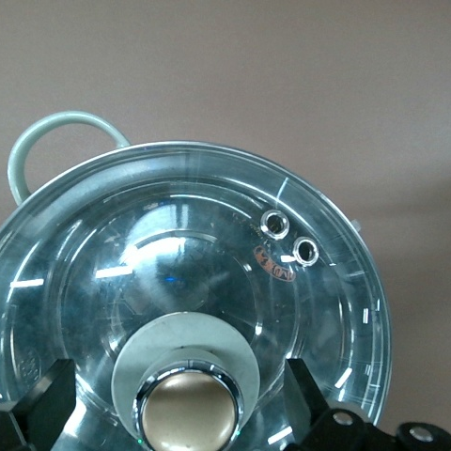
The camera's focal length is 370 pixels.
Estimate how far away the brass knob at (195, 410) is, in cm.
15.0
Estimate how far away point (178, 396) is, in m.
0.15
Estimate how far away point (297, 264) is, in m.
0.23
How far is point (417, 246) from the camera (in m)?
0.35
